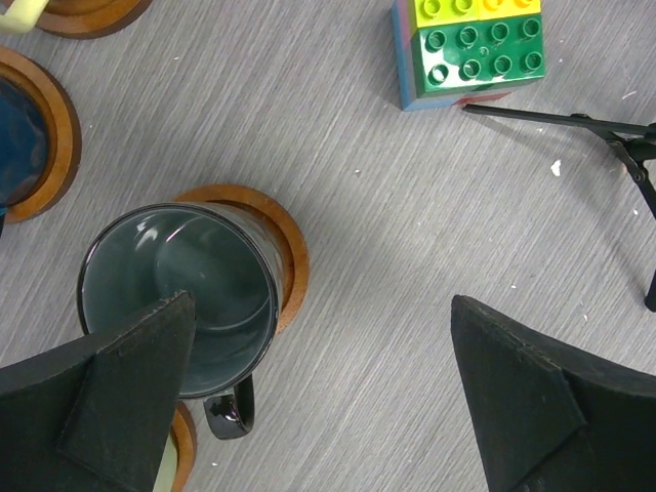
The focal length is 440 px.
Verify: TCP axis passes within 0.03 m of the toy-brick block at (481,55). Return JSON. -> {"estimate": false}
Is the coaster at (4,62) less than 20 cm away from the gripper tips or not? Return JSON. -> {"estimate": false}
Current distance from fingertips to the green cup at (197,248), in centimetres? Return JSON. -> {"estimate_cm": 15}
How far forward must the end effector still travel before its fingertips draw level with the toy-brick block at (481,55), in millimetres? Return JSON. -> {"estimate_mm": 137}
